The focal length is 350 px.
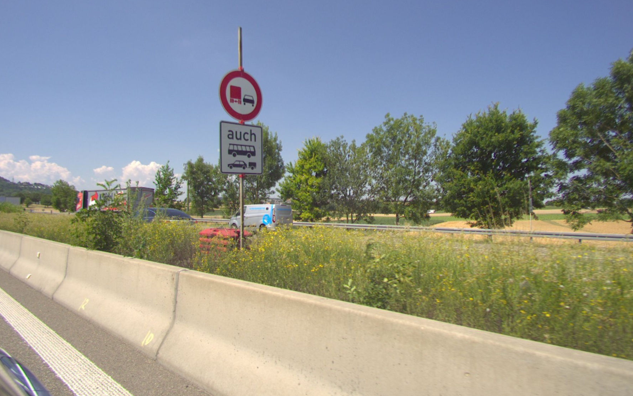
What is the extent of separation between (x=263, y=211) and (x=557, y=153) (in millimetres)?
18306

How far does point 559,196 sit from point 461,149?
239 inches

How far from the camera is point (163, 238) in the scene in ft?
21.4

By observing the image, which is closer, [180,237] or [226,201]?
[180,237]

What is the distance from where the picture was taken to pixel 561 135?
19.4 meters

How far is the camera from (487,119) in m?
22.3

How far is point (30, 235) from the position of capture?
8.83 meters

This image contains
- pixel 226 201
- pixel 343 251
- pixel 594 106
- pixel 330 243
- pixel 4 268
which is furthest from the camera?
pixel 226 201

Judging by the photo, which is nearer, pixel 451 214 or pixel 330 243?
pixel 330 243

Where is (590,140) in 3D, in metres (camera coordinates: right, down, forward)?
(16.15, -3.29, 21.50)

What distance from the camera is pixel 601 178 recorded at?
19.7m

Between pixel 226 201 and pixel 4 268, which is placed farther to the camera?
pixel 226 201

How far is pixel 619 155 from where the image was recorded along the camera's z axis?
1883cm

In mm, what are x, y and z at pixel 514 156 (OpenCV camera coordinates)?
(12178, -2441, 22216)

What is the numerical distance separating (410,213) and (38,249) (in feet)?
73.9

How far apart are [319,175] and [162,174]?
27.7 meters

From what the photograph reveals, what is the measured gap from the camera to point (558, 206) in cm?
2061

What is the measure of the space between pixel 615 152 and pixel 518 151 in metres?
4.33

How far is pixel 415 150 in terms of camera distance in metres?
24.4

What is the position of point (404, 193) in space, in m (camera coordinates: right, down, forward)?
(6.14, -0.33, 25.11)

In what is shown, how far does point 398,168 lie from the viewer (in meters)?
25.9

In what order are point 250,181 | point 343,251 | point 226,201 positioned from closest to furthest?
point 343,251 → point 250,181 → point 226,201

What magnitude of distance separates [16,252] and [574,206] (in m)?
24.1
